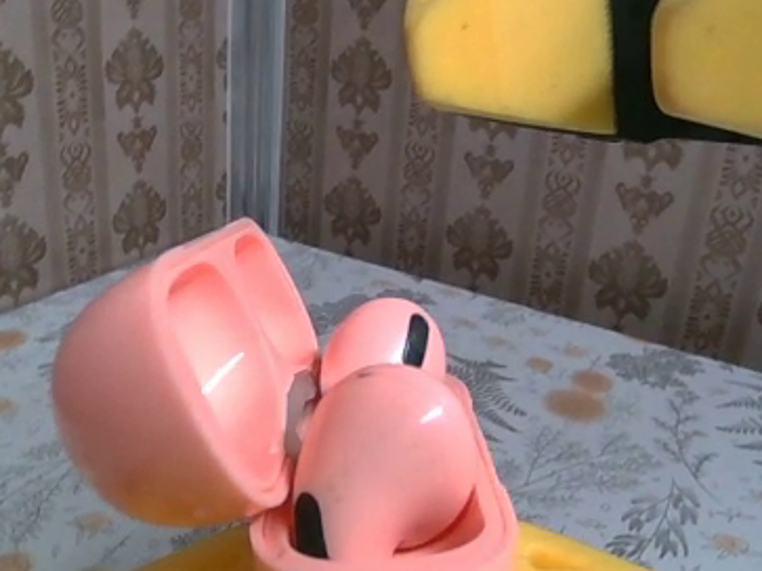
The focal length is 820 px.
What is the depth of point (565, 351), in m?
0.618
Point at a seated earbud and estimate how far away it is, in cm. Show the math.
Location: (387, 469)
Edges: (299, 461), (477, 461)
Size in the image = 477 - 299 = 178 px
Physical size ≈ 1.4 cm
Distance = focal length · physical size / size in the image = 820 · 1.4 / 178 = 6.4 cm
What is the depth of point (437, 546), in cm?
6.5
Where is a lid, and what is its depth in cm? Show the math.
Location: (181, 360)
Edges: (139, 270), (245, 514)
Size in the image = √((245 - 139)² + (514 - 270)²) = 266 px
Physical size ≈ 2.0 cm
Distance = focal length · physical size / size in the image = 820 · 2.0 / 266 = 6.2 cm
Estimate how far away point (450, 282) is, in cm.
80.2
